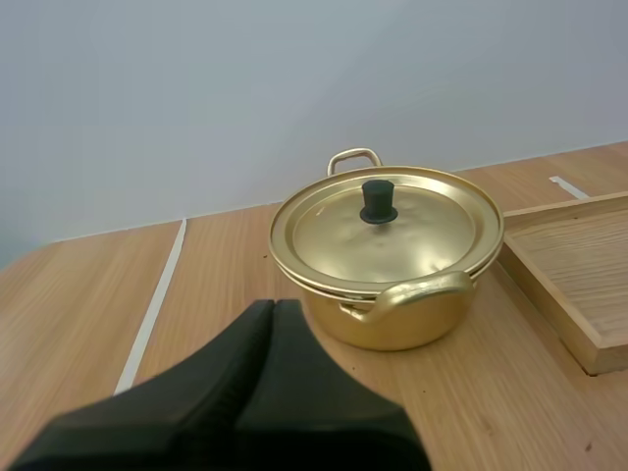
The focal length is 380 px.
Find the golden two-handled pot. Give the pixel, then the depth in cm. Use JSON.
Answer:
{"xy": [393, 308], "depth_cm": 19.8}

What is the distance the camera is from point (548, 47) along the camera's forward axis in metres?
0.430

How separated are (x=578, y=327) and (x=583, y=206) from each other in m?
0.164

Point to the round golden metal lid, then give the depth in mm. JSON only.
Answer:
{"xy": [422, 236], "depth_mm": 258}

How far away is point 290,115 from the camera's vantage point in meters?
0.444

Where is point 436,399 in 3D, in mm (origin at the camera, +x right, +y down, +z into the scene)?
(72, 104, 238)

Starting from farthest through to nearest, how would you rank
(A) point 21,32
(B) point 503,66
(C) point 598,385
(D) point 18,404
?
(B) point 503,66 → (A) point 21,32 → (D) point 18,404 → (C) point 598,385

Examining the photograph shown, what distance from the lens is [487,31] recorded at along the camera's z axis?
41.6cm

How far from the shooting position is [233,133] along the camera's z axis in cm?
44.9

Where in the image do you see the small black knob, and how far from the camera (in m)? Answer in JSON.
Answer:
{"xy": [379, 201], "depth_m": 0.269}

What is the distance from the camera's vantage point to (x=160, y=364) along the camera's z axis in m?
0.294

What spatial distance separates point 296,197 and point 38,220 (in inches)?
14.71

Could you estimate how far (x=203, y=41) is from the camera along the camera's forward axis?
1.298 ft

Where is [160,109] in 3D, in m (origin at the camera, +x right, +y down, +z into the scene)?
(-0.181, -0.141, 0.427)

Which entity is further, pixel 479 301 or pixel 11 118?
pixel 11 118

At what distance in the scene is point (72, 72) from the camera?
1.306 ft

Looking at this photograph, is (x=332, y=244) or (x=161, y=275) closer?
(x=332, y=244)

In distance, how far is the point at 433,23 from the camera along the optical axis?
1.334ft

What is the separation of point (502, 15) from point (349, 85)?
0.180 meters

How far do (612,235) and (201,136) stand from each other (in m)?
0.428
